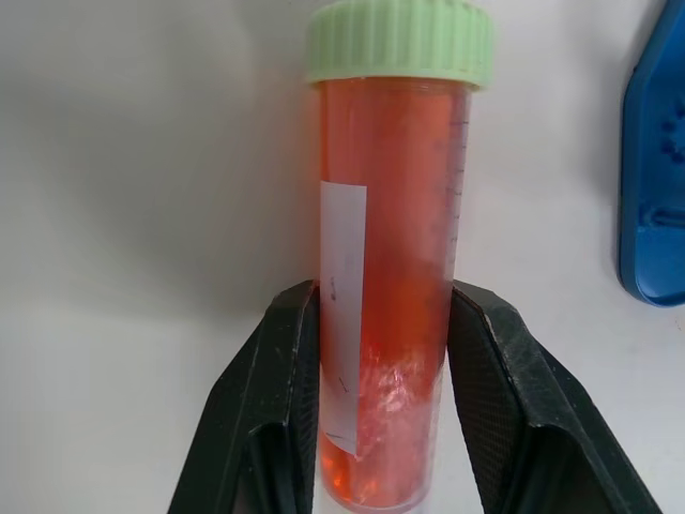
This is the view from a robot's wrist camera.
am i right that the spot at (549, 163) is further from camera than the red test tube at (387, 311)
yes
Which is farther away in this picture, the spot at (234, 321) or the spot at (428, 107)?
the spot at (234, 321)
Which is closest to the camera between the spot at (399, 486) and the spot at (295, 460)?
the spot at (295, 460)
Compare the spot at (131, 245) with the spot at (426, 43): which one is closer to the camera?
the spot at (426, 43)
